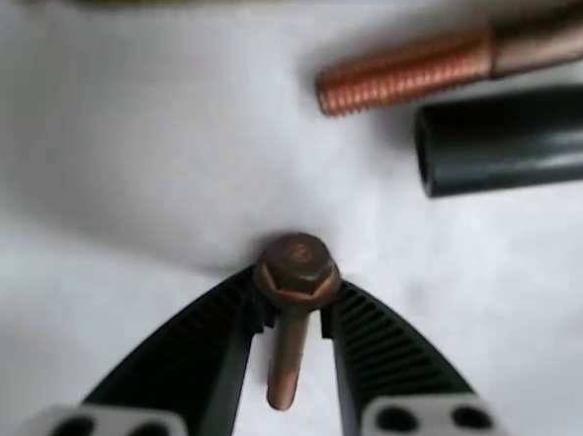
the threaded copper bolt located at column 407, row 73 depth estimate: 82 mm
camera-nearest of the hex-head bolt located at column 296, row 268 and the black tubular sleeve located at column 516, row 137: the black tubular sleeve
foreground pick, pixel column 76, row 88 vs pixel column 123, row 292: pixel column 76, row 88
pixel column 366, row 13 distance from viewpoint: 84 mm
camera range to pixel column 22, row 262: 125 mm
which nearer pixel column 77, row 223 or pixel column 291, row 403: pixel column 77, row 223
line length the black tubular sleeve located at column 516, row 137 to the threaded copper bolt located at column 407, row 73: 23 mm
